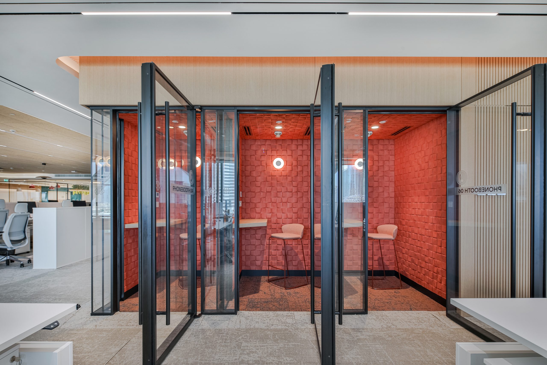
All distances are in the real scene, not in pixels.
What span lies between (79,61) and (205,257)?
3002mm

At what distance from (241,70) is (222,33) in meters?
0.79

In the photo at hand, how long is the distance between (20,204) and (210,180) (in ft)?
28.6

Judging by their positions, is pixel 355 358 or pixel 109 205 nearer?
pixel 355 358

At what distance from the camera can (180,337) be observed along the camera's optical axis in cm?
281

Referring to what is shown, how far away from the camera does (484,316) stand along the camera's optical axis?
1448mm

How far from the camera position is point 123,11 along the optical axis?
93.3 inches

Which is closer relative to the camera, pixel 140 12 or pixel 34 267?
pixel 140 12

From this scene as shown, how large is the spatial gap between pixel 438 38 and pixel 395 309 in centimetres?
330

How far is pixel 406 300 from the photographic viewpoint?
12.7 feet

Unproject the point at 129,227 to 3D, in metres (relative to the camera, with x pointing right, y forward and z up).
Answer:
(-1.97, 3.60, -0.62)

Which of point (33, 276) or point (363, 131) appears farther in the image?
point (33, 276)

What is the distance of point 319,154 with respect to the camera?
2674 millimetres

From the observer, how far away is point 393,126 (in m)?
4.42

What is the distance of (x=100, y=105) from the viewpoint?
3455 mm

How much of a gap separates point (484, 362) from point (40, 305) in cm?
251

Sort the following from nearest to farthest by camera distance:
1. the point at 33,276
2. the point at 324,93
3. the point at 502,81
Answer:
the point at 324,93 → the point at 502,81 → the point at 33,276

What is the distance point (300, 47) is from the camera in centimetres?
292

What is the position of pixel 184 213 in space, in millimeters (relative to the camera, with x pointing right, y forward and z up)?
(-1013, 2994, -357)

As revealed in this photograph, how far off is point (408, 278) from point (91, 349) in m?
4.66

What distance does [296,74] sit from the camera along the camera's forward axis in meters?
3.46

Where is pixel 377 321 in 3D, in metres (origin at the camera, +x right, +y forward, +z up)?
(1.27, 3.22, -1.69)

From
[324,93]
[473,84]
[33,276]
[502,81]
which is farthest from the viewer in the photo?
[33,276]
